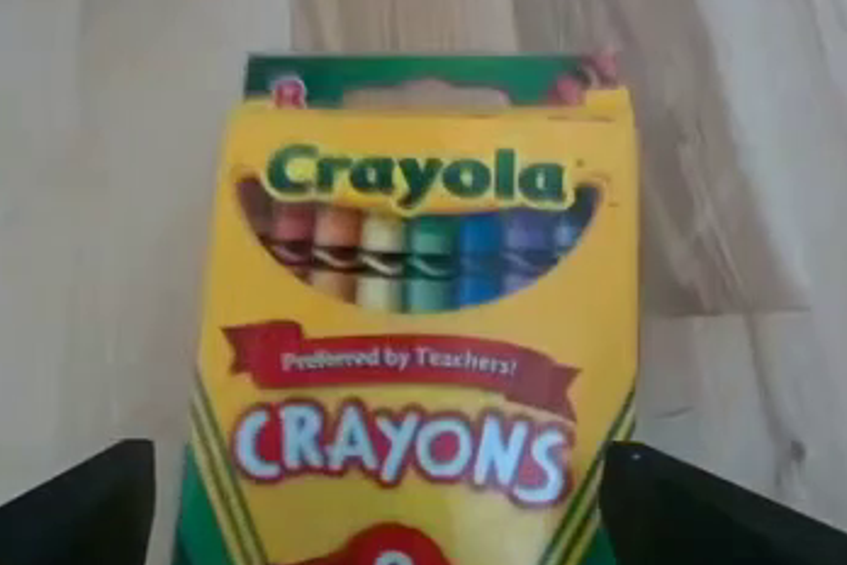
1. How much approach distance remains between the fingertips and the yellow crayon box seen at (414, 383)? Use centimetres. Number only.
1.6
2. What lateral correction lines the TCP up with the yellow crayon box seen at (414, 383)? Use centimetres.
right by 0.6
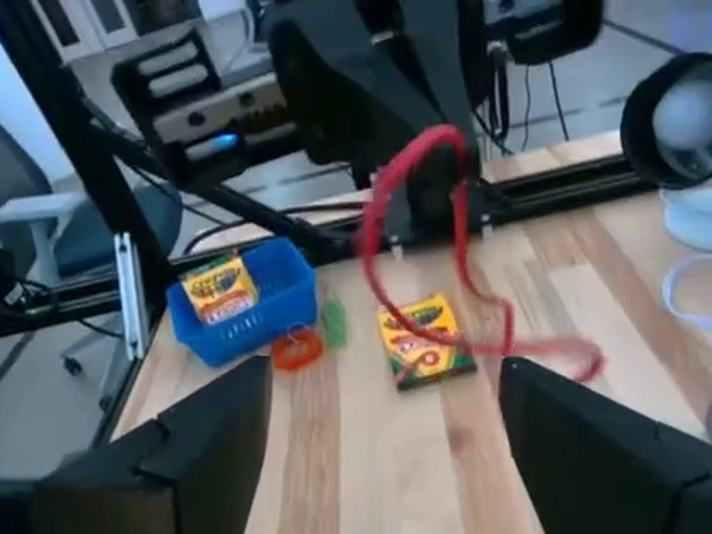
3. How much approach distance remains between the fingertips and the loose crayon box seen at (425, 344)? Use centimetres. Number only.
33.5
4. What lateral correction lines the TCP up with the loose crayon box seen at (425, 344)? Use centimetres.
right by 7.0
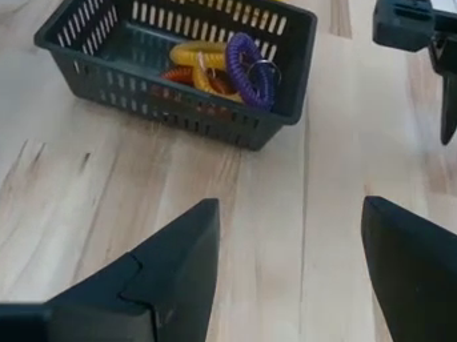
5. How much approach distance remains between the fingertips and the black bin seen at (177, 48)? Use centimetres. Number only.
21.3
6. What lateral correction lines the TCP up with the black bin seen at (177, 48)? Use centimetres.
left by 6.7
